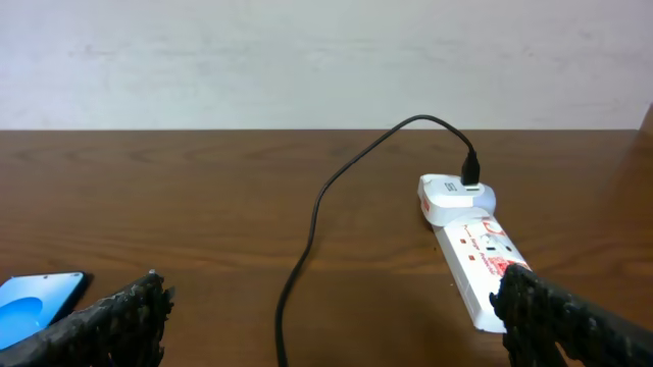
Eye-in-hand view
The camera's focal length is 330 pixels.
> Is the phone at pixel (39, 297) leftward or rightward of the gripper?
left
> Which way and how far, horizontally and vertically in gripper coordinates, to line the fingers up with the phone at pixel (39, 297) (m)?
0.246 left / 0.136 down
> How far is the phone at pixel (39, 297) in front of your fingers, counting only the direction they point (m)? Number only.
0.142
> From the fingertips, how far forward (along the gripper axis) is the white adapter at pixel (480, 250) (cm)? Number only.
18.1
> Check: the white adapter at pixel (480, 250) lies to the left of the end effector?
no
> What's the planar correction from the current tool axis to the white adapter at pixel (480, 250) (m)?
0.144 right / 0.113 down
